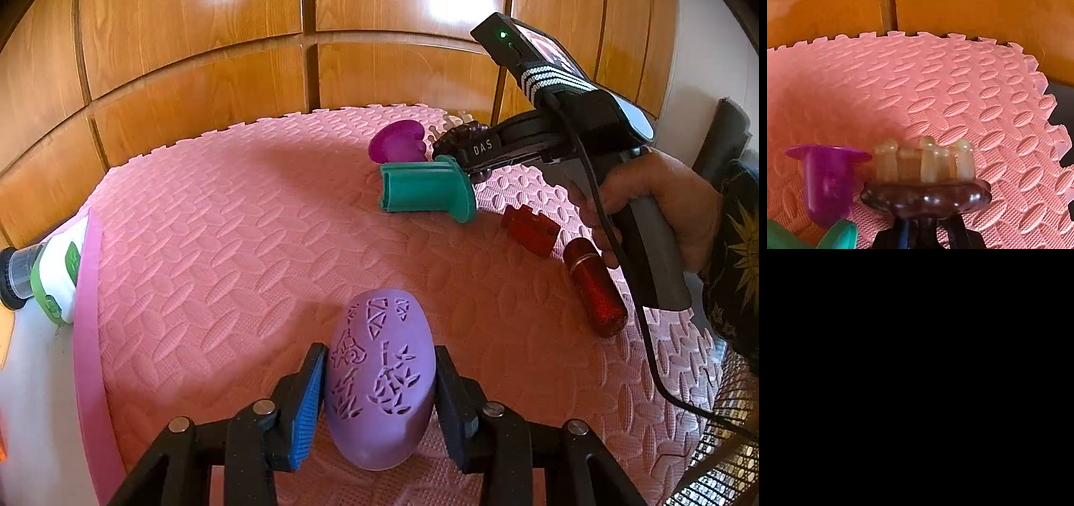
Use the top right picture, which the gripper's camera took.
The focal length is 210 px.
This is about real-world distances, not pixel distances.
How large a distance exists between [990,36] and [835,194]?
11.79 inches

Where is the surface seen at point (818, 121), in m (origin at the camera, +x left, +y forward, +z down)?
(0.096, 0.182, -0.006)

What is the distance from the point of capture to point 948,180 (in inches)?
3.36

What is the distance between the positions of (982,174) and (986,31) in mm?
239

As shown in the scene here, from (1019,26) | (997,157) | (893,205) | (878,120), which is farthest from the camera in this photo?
(1019,26)

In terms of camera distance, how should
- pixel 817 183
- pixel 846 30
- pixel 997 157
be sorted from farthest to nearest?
1. pixel 846 30
2. pixel 997 157
3. pixel 817 183

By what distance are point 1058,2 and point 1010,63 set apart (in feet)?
0.451

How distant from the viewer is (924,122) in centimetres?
17.6

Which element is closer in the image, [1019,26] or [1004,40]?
[1019,26]

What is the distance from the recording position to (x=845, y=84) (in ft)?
0.713

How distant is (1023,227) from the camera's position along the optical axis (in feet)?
0.370

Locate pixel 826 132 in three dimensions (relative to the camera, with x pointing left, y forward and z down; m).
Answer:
(0.083, 0.173, 0.005)

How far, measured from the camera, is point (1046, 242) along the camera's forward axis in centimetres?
10.4

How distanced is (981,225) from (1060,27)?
310 millimetres

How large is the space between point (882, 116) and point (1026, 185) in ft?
0.427

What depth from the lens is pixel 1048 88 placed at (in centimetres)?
24.1

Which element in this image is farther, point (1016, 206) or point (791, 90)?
point (791, 90)

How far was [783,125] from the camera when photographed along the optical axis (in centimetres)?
18.3

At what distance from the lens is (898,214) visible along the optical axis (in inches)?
3.24

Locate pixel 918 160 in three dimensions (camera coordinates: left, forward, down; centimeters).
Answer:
(0.1, 9.2, 1.6)

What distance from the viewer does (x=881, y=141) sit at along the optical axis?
6.46 inches

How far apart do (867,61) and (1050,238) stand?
0.850 ft

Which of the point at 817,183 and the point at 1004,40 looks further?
the point at 1004,40
